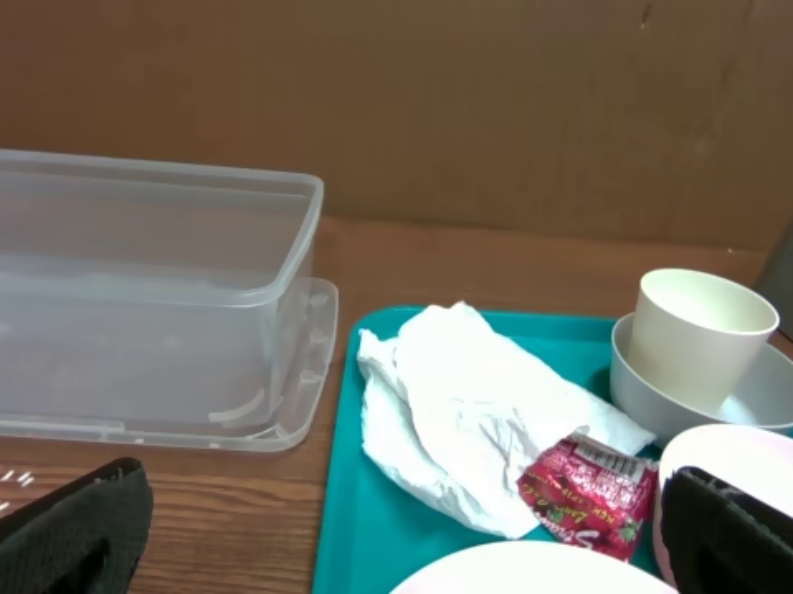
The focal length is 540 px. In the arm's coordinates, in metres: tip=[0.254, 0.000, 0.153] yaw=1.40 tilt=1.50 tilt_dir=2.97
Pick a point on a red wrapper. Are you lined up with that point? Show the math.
Red wrapper: at (590, 494)
Spot straight below the gripper: below the picture
Gap right in the picture ≈ 0.102 m
Gap up in the picture ≈ 0.114 m
Picture right, in the arm's axes = (cos(yaw), sin(yaw)) = (cos(1.40), sin(1.40)) = (0.170, 0.985)
Picture up, in the arm's axes = (-sin(yaw), cos(yaw)) = (-0.985, 0.170)
Move = gap right × picture right + gap up × picture up = 0.102 × (0.170, 0.985) + 0.114 × (-0.985, 0.170) = (-0.095, 0.120) m
New position = tip + move = (0.254, 0.000) + (-0.095, 0.120) = (0.159, 0.120) m
Length of the move = √((-0.095)² + 0.120²) = 0.153 m
Lined up (within 0.02 m)? 0.153 ≥ 0.02, so no
